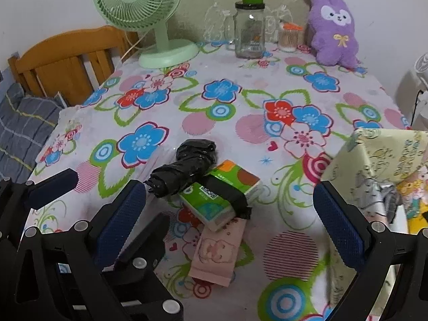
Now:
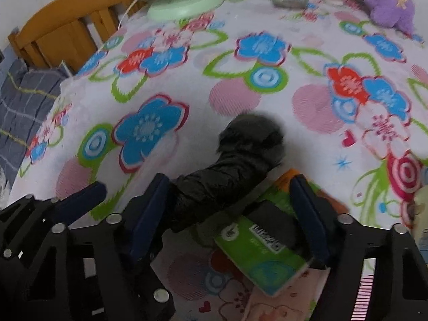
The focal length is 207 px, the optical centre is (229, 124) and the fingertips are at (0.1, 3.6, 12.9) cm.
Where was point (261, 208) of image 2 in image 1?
[207, 179]
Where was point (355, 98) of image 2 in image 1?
[282, 121]
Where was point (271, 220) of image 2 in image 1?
[214, 185]
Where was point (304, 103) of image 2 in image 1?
[243, 126]
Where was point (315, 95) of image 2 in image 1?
[252, 121]
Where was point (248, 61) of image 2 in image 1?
[210, 100]
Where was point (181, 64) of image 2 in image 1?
[164, 102]
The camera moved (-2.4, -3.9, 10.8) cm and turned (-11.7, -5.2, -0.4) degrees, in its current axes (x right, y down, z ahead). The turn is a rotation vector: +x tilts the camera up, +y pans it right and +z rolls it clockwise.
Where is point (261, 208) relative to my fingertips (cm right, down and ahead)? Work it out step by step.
In image 1: (207, 179)
Lens distortion: small
With the camera's turn undone = (207, 179) rotated by (11.7, 5.2, 0.4) degrees = (226, 135)
Disparity in y = 135 - 208 = -73 px
Pixels from centre = 135 - 124 = 11 px
Depth = (focal length · move down - pixels from centre · move ahead) / disparity = (207 · (-3.9) - 11 · 10.8) / (-73) = (-807.3 - 118.8) / (-73) = -926.1 / (-73) = 12.7 cm
Right of the camera ≈ 2.2 cm
Down from the camera ≈ 5.6 cm
Offset = (right, down, depth) - fingertips = (2.2, 5.6, 12.7) - (0.1, 3.6, 12.9) = (2.1, 2.0, -0.2) cm
Is that point where the fingertips would close? maybe
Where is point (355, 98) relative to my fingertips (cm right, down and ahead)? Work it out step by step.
In image 1: (282, 121)
Lens distortion: too large to triangulate
Depth ≈ 19.3 cm
Right of the camera ≈ 13.8 cm
Down from the camera ≈ -2.8 cm
Offset = (right, down, depth) - fingertips = (13.8, -2.8, 19.3) - (0.1, 3.6, 12.9) = (13.7, -6.4, 6.4) cm
Is that point where the fingertips would close? no
